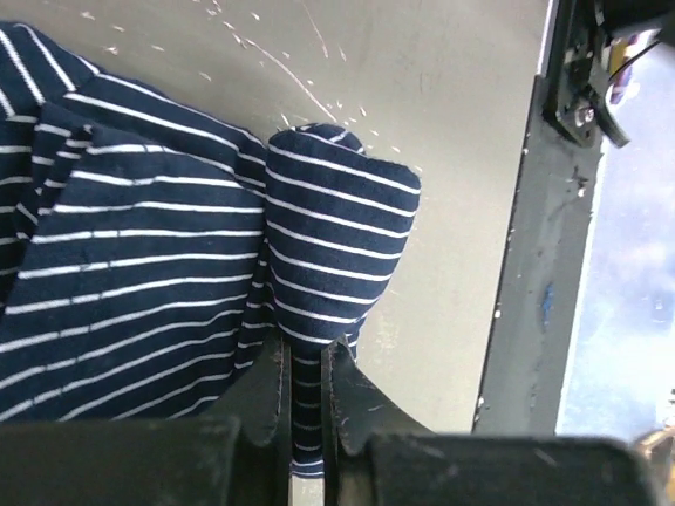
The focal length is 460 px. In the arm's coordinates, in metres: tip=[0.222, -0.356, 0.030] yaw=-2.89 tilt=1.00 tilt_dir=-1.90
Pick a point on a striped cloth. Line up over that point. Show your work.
Striped cloth: at (121, 240)
Going straight down, the gripper lands at: (272, 331)
Offset right in the image ~ -0.061 m
Offset up in the image ~ 0.032 m
Image right, in the arm's axes = (cos(yaw), sin(yaw)) = (cos(-2.89), sin(-2.89)) = (-0.969, -0.249)
Image up, in the arm's axes = (-sin(yaw), cos(yaw)) = (0.249, -0.969)
Move = offset right * image right + offset up * image up = -0.061 * (-0.969, -0.249) + 0.032 * (0.249, -0.969) = (0.067, -0.016) m
Target = tip + move = (0.222, -0.356) + (0.067, -0.016) = (0.289, -0.372) m
Length of the move = sqrt(0.067**2 + (-0.016)**2) = 0.069 m
Lined up to begin with (within 0.02 m)? 0.069 >= 0.02, so no
